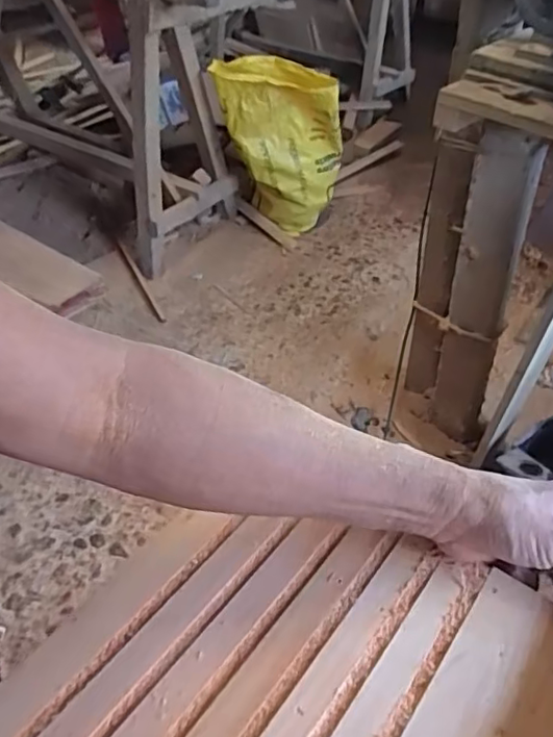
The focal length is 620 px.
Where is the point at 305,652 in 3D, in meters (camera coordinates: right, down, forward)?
(0.020, 0.168, 0.385)

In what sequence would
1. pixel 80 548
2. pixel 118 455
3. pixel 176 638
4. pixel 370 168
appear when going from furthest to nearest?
1. pixel 370 168
2. pixel 80 548
3. pixel 176 638
4. pixel 118 455

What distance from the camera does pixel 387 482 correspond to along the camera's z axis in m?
0.385

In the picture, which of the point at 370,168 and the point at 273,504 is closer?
the point at 273,504

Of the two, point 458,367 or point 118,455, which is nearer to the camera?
point 118,455

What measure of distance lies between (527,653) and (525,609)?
0.027 m

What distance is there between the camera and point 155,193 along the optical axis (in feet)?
5.862

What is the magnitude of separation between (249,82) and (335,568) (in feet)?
5.335

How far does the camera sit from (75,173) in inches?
89.46

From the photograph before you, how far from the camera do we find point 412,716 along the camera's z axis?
1.159ft

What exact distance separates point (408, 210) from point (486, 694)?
1.999 m

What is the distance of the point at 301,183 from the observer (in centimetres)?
198.7

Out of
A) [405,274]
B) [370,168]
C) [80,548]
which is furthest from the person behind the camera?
[370,168]

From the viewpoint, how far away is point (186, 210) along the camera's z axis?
1878 mm

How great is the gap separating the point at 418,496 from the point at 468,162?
35.50 inches

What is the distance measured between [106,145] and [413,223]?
1105 millimetres

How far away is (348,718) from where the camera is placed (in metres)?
0.357

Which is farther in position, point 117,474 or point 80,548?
point 80,548

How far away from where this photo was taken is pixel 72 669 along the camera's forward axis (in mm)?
391

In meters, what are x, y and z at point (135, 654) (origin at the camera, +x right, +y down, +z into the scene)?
(-0.080, 0.167, 0.394)

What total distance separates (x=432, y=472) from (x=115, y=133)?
7.967 feet

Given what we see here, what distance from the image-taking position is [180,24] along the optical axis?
1.583 meters

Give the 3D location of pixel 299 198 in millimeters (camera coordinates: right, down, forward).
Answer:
(84, -567, 2022)
